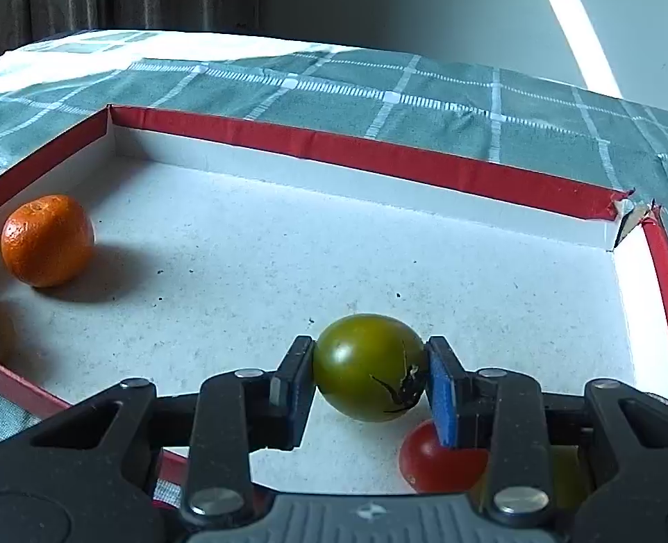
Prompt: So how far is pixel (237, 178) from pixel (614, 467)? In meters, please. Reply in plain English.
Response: I get 0.260m.

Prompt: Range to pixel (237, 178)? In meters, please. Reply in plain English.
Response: Estimated at 0.291m.

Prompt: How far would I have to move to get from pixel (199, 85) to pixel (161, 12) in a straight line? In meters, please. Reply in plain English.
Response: 0.698m

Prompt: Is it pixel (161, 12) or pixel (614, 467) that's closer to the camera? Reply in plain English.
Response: It's pixel (614, 467).

